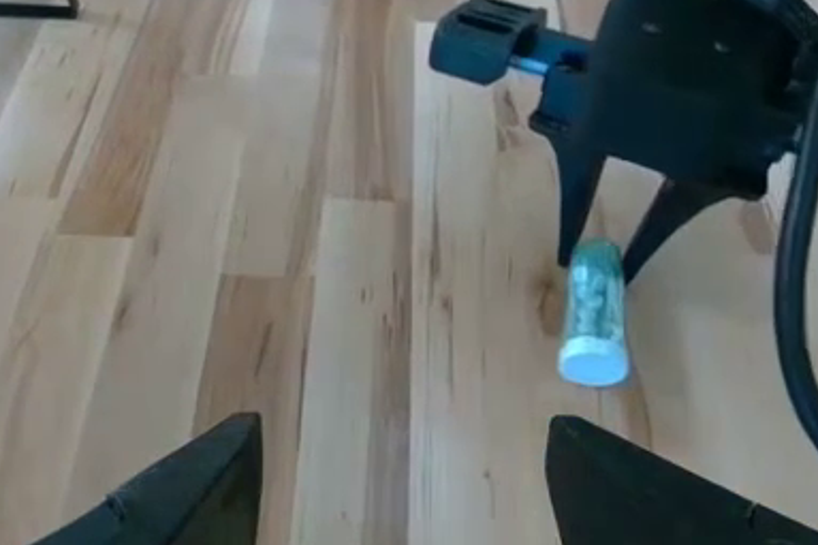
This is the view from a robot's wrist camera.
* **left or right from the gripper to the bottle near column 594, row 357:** Right.
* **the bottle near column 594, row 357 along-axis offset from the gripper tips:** 155 mm.
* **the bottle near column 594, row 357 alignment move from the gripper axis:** Right 83 mm; down 48 mm.
